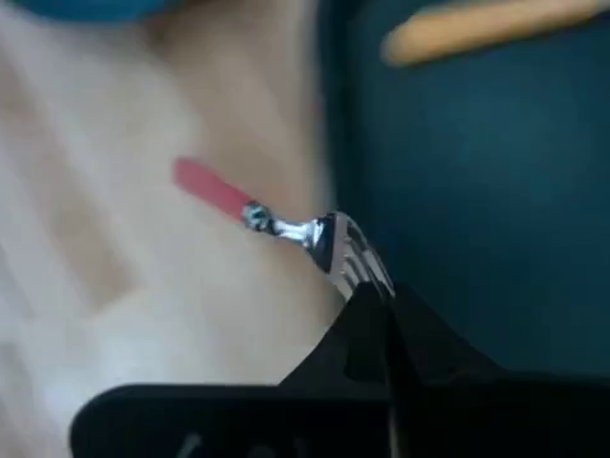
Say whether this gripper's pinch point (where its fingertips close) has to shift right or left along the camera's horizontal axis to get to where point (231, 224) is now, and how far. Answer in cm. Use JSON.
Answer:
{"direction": "left", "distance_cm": 5.9}

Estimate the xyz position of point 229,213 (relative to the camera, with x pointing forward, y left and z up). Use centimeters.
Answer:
(24.1, 4.3, 0.9)

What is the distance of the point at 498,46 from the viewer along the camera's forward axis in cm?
19.9

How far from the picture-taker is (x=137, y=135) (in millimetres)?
256

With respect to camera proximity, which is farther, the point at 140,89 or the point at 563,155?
the point at 140,89

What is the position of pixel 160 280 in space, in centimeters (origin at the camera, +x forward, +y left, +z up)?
(25.5, 8.7, -3.1)

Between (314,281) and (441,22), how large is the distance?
0.149m

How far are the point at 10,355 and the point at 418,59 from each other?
319mm

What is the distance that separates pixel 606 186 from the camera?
18.8 centimetres

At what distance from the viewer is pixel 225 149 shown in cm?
24.1

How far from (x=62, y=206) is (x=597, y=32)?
0.316 m

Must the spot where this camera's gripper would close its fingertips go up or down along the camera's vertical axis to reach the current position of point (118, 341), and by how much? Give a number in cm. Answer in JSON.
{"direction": "down", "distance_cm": 5.1}

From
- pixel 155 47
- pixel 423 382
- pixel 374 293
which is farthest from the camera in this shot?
pixel 155 47

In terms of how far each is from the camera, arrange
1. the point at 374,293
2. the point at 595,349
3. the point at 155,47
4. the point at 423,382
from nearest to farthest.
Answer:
the point at 423,382
the point at 374,293
the point at 595,349
the point at 155,47

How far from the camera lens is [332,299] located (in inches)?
8.91

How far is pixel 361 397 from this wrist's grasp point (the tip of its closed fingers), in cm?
7.3

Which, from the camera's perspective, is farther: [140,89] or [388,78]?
[140,89]

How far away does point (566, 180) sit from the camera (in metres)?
0.193

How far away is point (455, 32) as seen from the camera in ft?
0.654

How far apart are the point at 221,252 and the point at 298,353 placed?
7.2cm

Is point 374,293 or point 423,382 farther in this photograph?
point 374,293

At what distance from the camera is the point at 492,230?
0.665 ft

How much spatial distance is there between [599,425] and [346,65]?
0.697 ft

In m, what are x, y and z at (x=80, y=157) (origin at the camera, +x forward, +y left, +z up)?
(0.267, 0.140, 0.045)

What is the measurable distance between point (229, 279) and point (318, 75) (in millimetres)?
124

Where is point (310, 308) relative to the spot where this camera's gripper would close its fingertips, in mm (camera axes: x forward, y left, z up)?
(122, 14, -25)

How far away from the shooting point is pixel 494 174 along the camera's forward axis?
20.2 cm
